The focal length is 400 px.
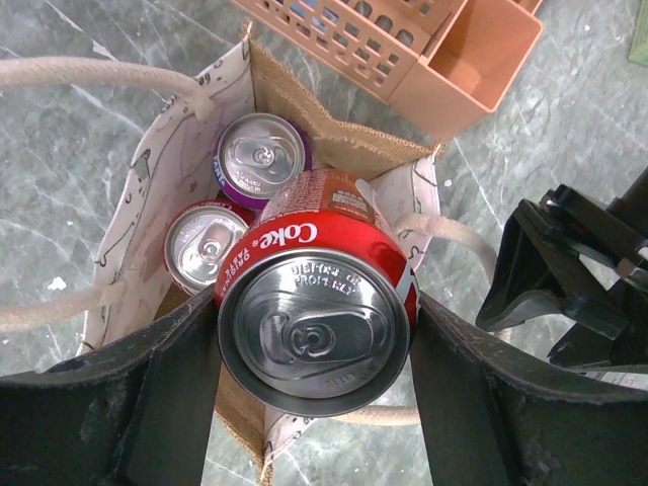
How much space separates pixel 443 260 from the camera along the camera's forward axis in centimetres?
38.1

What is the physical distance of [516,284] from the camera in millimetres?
219

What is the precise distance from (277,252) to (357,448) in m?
0.321

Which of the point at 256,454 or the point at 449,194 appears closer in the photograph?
the point at 256,454

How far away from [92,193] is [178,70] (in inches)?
5.21

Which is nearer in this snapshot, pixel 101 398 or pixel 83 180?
pixel 101 398

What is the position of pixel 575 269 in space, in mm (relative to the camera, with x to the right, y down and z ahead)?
(104, 10, 162)

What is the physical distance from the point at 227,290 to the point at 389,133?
29.6 centimetres

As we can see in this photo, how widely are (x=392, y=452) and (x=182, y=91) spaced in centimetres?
35.2

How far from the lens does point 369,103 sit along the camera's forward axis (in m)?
0.372

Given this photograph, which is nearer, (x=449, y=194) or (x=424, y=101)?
(x=424, y=101)

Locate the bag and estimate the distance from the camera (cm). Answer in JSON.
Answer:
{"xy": [142, 192], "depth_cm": 21.5}

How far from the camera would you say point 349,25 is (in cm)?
31.2

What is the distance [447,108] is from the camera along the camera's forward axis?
1.053 ft

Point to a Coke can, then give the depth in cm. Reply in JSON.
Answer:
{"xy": [296, 239], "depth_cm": 11.4}

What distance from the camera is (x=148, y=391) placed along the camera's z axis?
80 millimetres

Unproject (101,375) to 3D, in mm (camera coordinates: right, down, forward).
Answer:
(-39, 23, 69)

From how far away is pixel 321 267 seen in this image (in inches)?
4.41

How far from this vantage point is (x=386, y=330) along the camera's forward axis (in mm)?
117
